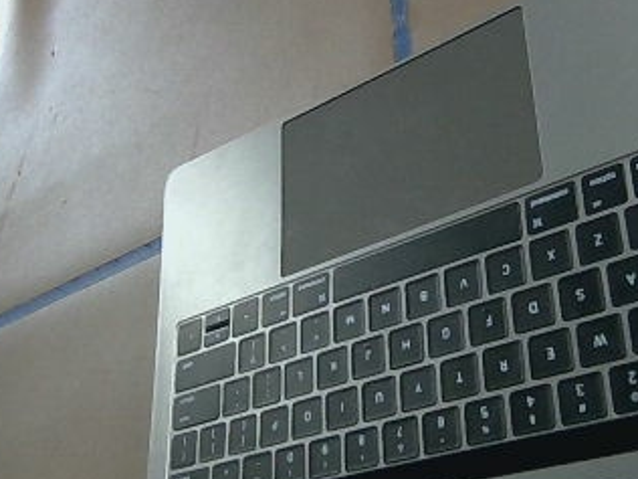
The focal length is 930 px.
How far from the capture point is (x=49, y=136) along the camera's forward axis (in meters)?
0.651

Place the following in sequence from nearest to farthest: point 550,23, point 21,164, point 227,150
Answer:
point 550,23, point 227,150, point 21,164

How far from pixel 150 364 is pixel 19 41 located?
14.15 inches

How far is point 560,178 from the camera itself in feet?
1.145

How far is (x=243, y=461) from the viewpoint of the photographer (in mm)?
407

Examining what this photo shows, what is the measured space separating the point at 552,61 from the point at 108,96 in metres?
0.336

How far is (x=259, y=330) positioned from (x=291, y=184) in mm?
73

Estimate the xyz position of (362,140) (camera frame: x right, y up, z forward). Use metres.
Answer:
(0.020, 0.045, 0.430)

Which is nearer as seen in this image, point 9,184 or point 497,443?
point 497,443

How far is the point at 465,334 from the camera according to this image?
0.352 meters

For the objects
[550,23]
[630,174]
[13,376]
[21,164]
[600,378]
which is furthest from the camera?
[21,164]

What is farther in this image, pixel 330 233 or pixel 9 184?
pixel 9 184

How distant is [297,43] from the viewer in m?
0.502

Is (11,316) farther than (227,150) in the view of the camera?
Yes

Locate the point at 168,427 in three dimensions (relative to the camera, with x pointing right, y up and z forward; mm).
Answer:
(-72, -90, 448)

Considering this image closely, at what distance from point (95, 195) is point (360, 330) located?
257 mm

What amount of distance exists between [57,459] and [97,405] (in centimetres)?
4.0

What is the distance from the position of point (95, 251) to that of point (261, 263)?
0.510 ft

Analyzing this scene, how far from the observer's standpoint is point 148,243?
1.734 ft

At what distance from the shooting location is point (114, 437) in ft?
1.595

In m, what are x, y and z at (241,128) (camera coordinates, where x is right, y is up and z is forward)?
(-0.042, 0.060, 0.509)

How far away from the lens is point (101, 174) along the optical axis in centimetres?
58.8

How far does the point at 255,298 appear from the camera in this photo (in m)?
0.440
